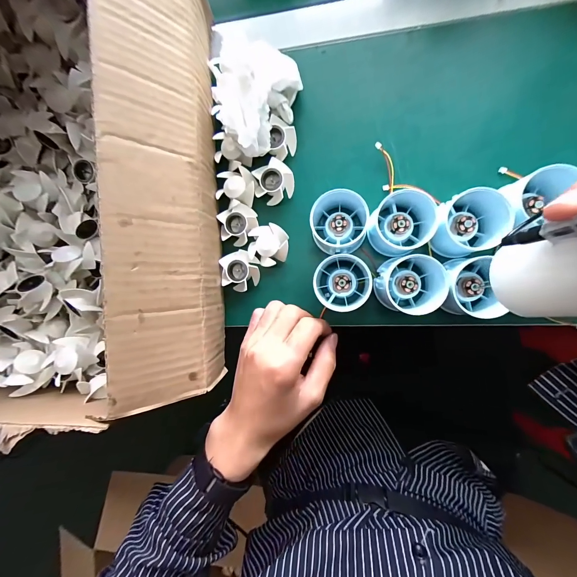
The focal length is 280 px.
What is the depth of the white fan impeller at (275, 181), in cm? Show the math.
Opposite edges: (272, 157), (272, 206)
Real span ≈ 5.2 cm
Span in the image = 206 - 157 = 49 px
Distance = focal length * real span / span in the image = 280 * 5.2 / 49 = 29.7 cm
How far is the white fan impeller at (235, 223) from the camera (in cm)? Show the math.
Opposite edges: (246, 205), (223, 240)
Real span ≈ 4.6 cm
Span in the image = sqrt((246 - 223)^2 + (240 - 205)^2) = 42 px
Distance = focal length * real span / span in the image = 280 * 4.6 / 42 = 30.7 cm
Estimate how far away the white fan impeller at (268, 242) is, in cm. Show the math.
Opposite edges: (269, 223), (269, 267)
Real span ≈ 4.7 cm
Span in the image = 267 - 223 = 44 px
Distance = focal length * real span / span in the image = 280 * 4.7 / 44 = 29.9 cm
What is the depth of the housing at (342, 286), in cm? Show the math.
Opposite edges: (312, 283), (372, 283)
Real span ≈ 6.1 cm
Span in the image = 372 - 312 = 60 px
Distance = focal length * real span / span in the image = 280 * 6.1 / 60 = 28.5 cm
